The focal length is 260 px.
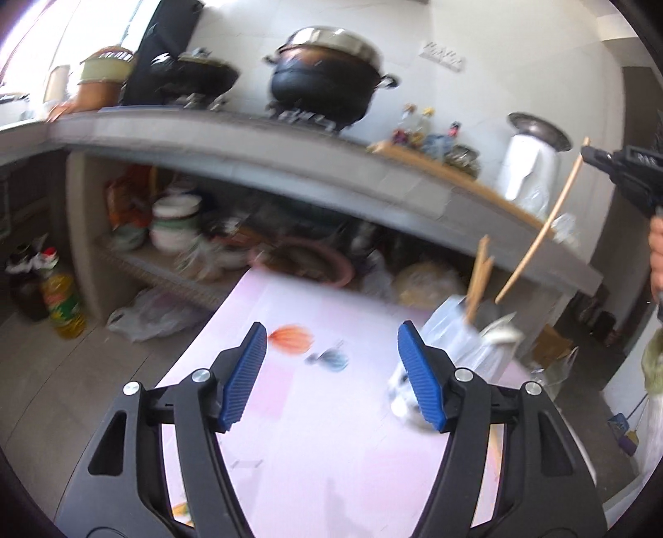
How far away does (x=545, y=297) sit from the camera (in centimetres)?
50.4

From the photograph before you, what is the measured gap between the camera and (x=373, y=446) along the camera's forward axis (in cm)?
25.0

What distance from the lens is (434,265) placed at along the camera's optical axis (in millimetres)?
680

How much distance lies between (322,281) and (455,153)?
56.3 cm

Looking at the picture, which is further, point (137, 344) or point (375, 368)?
point (137, 344)

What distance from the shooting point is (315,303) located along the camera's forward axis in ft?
1.57

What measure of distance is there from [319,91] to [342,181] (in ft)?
0.88

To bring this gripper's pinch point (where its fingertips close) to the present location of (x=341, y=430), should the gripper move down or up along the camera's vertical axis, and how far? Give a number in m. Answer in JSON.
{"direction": "down", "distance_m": 0.170}

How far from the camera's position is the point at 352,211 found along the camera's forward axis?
451mm

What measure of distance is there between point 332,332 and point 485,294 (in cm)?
58.2

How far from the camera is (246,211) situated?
80.9 cm

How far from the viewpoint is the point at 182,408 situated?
0.06 m

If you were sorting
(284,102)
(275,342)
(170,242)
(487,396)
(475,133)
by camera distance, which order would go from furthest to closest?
(475,133), (170,242), (284,102), (275,342), (487,396)

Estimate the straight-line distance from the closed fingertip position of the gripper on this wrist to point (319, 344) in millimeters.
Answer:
282

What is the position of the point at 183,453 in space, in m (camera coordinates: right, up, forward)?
(-0.037, -0.047, 0.041)

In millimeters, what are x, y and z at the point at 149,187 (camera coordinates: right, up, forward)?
(-720, 298, 773)

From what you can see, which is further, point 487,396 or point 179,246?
point 179,246

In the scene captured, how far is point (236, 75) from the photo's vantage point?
572 millimetres

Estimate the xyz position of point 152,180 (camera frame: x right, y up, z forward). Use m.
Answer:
(-0.700, 0.320, 0.766)

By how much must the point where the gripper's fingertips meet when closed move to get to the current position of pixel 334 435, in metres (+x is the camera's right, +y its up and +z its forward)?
(0.002, -0.171, 0.124)

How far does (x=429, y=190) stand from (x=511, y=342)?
0.26 metres

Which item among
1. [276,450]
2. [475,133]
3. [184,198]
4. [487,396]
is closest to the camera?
[487,396]

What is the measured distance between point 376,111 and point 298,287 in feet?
2.34

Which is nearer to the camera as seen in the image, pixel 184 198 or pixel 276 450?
pixel 276 450

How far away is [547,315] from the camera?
52.7 centimetres

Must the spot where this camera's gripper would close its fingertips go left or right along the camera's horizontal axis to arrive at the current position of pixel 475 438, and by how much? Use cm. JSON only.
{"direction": "right", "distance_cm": 3.8}

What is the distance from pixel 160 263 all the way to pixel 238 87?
740 millimetres
